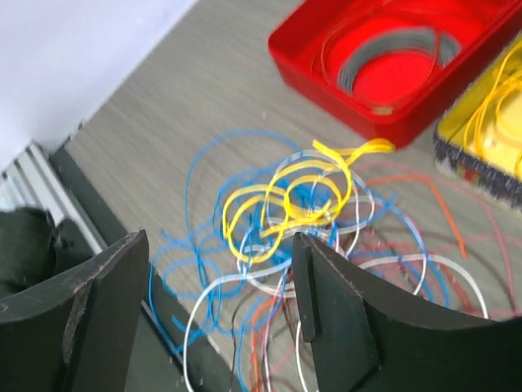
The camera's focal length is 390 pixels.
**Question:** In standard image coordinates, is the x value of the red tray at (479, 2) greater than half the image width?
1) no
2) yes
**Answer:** 2

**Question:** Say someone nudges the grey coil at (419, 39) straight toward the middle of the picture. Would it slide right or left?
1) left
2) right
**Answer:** 1

